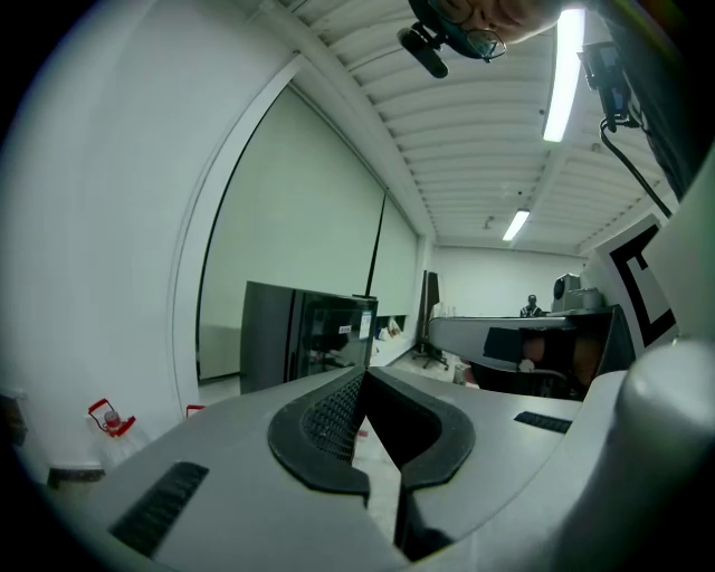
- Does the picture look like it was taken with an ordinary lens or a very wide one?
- It looks like a very wide fisheye lens, with curved lines and dark corners.
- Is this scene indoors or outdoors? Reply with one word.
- Indoors
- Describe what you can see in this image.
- A grey and black gripper is in front of a dark, boxy appliance in a white room, with a desk to the right and part of a person wearing glasses and headgear at the top.
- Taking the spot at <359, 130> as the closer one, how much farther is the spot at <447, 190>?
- about 0.98 m
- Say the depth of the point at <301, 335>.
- about 0.41 m
